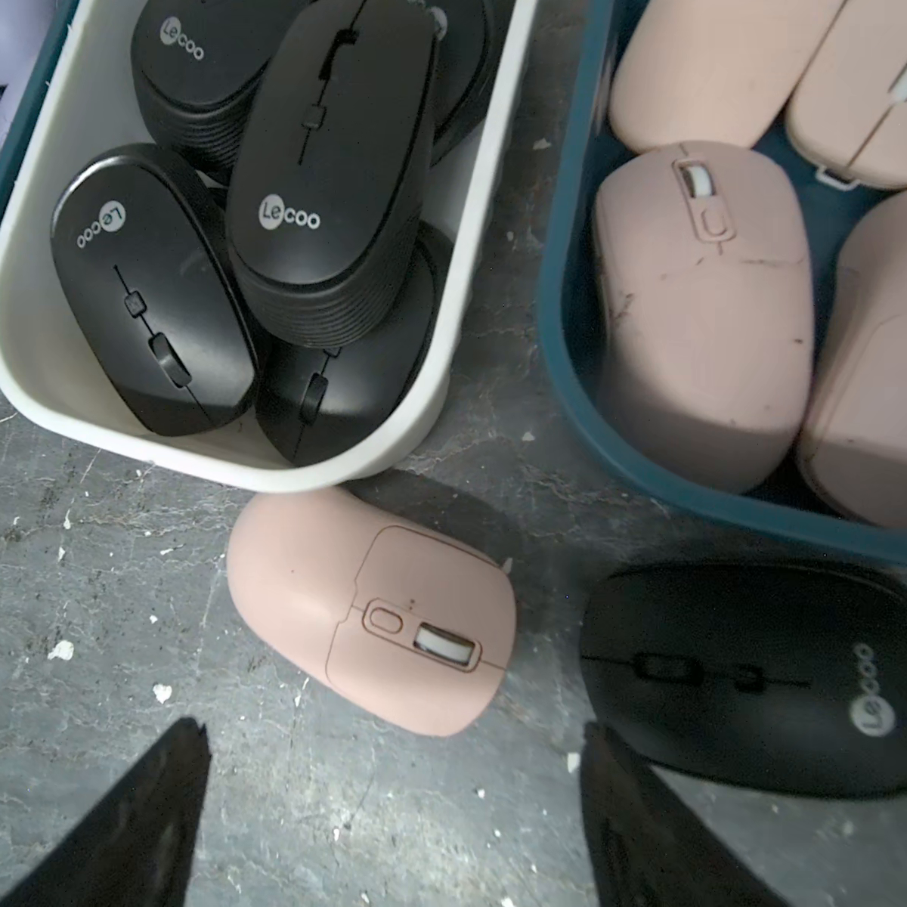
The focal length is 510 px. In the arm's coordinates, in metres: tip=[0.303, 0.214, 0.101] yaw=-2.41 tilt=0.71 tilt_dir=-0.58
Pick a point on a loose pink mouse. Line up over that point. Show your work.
Loose pink mouse: at (367, 612)
Spot straight below the gripper: (445, 677)
Offset right in the image ≈ -0.023 m
Offset up in the image ≈ 0.018 m
Image right, in the arm's axes = (cos(yaw), sin(yaw)) = (cos(-2.41), sin(-2.41)) = (-0.744, -0.668)
Image up, in the arm's axes = (-sin(yaw), cos(yaw)) = (0.668, -0.744)
Move = offset right × image right + offset up × image up = -0.023 × (-0.744, -0.668) + 0.018 × (0.668, -0.744) = (0.029, 0.002) m
Goal = tip + move = (0.303, 0.214) + (0.029, 0.002) = (0.332, 0.216) m
Length of the move = √(0.029² + 0.002²) = 0.029 m
Lined up already (within 0.02 m)? 0.029 ≥ 0.02, so no
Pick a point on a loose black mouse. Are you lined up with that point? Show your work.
Loose black mouse: at (775, 676)
Spot straight below the gripper: (445, 677)
Offset right in the image ≈ 0.088 m
Offset up in the image ≈ 0.005 m
Image right, in the arm's axes = (cos(yaw), sin(yaw)) = (cos(-2.41), sin(-2.41)) = (-0.744, -0.668)
Image up, in the arm's axes = (-sin(yaw), cos(yaw)) = (0.668, -0.744)
Move = offset right × image right + offset up × image up = 0.088 × (-0.744, -0.668) + 0.005 × (0.668, -0.744) = (-0.062, -0.063) m
Goal = tip + move = (0.303, 0.214) + (-0.062, -0.063) = (0.241, 0.151) m
Length of the move = √((-0.062)² + (-0.063)²) = 0.088 m
Lined up (within 0.02 m)? 0.088 ≥ 0.02, so no
